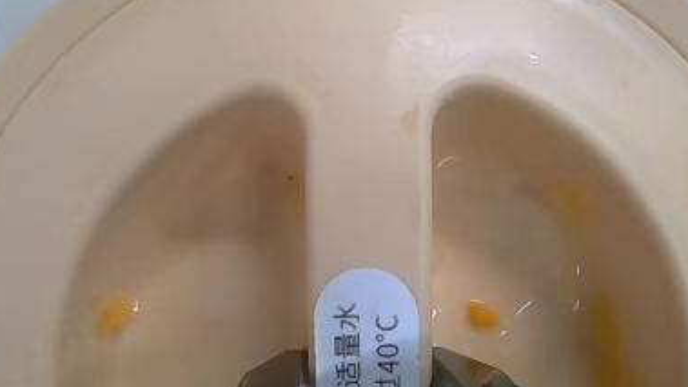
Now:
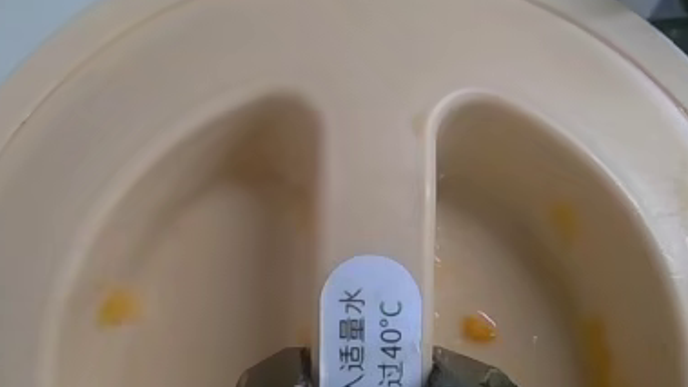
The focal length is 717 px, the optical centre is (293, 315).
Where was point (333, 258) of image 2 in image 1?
moved
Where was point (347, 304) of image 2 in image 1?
moved
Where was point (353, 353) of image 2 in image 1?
moved
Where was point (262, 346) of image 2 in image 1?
moved
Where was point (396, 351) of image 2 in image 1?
moved
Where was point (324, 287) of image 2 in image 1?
moved
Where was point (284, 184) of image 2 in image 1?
moved
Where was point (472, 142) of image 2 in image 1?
moved
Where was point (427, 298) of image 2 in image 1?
moved
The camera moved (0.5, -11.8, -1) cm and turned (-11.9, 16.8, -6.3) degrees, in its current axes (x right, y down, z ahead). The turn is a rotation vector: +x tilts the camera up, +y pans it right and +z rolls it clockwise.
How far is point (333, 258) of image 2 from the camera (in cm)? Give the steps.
Same point in image 1: it moved, so can't triangulate
Depth by eye ≈ 9.5 cm
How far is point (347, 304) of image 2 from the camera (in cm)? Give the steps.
Same point in image 1: it moved, so can't triangulate
Depth by eye ≈ 9.2 cm
